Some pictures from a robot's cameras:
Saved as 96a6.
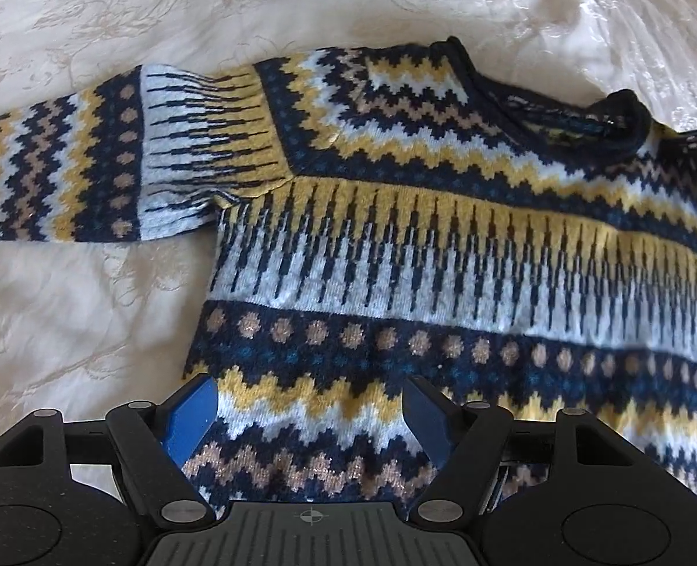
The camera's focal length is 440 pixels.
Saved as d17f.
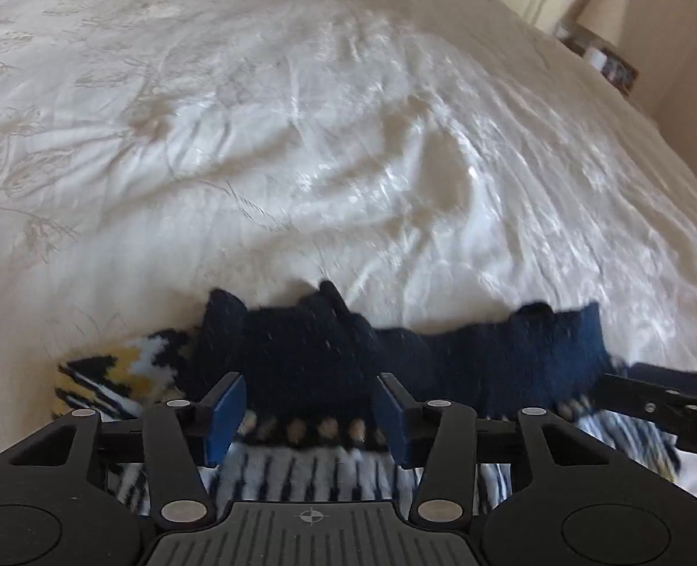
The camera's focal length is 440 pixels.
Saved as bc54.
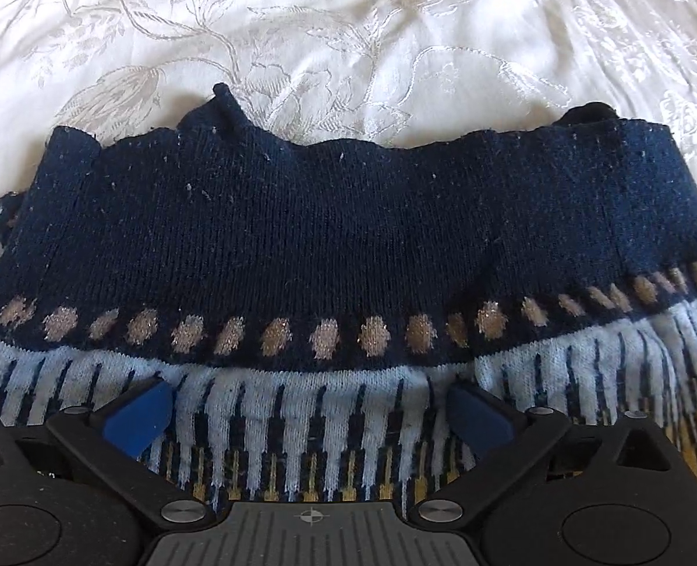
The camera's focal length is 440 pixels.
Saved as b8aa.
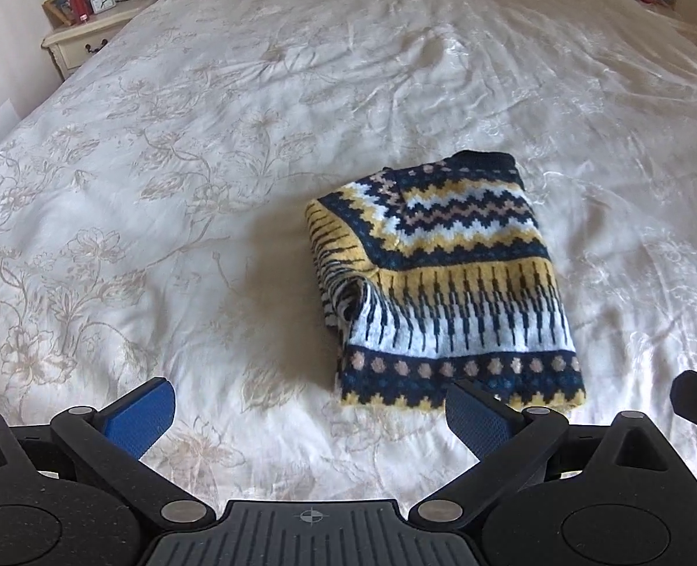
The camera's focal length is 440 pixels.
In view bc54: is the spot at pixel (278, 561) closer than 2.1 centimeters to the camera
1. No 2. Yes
1.
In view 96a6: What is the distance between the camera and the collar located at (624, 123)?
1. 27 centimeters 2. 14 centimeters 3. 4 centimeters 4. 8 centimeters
1.
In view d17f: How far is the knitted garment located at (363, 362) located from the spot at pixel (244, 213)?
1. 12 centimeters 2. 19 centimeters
1.
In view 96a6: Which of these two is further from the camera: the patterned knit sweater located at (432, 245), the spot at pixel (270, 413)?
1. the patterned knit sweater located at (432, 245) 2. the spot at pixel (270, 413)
1.
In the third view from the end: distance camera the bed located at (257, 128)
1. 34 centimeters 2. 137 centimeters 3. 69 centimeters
1.
